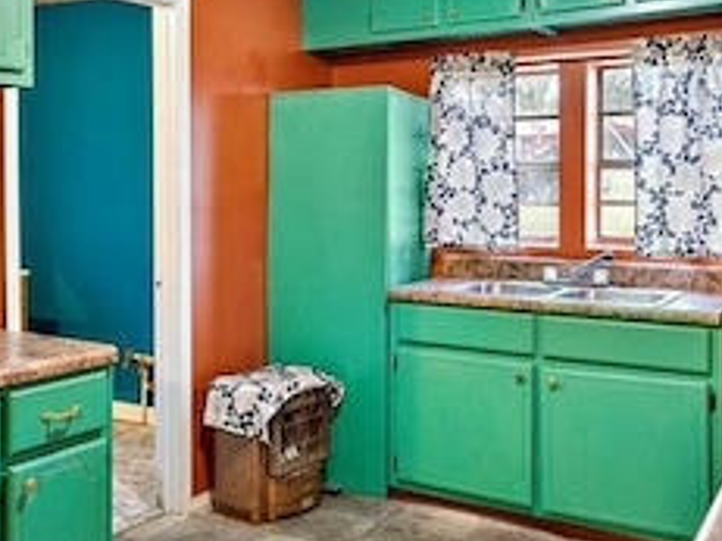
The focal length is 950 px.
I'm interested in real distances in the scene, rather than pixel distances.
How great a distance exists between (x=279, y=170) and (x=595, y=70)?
1.41 m

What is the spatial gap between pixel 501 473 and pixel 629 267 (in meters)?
1.00

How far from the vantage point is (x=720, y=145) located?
385 centimetres

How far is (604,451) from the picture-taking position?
368 cm

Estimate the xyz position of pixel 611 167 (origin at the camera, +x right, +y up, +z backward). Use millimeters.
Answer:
(1043, 453, -4212)

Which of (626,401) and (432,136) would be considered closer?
(626,401)

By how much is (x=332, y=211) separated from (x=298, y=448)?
3.22 feet

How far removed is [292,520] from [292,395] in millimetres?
493

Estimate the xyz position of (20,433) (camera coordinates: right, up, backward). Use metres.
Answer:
(-0.83, -0.39, -2.27)

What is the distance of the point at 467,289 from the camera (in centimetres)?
410

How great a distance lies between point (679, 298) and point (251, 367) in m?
1.73

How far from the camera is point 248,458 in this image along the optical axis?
3754 millimetres

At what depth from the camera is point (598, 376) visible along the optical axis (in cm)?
366

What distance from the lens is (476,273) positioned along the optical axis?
438 cm

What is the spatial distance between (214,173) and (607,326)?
1.62m

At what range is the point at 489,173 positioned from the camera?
424 cm

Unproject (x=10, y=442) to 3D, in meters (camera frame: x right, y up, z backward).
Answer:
(-0.84, -0.41, -2.25)

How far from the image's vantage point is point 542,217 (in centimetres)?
432

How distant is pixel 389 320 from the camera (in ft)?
13.2
